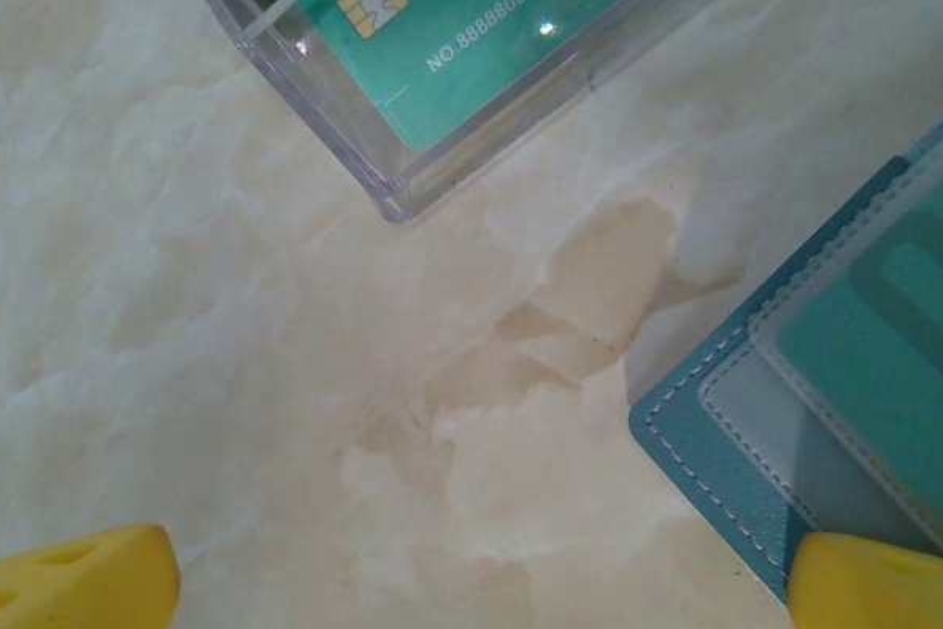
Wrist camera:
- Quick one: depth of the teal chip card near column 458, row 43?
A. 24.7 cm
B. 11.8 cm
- B.
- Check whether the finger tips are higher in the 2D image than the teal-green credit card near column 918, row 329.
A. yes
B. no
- B.
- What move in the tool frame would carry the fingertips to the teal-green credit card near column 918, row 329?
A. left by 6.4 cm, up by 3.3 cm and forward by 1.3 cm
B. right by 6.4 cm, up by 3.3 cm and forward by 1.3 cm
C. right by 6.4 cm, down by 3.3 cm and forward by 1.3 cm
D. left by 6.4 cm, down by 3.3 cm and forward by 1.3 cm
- B.
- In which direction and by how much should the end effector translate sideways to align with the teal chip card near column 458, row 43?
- Left by 0.5 cm.
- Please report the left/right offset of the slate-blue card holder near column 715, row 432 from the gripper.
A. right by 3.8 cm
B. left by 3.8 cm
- A.
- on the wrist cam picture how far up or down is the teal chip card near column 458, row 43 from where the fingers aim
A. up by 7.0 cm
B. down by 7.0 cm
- A.
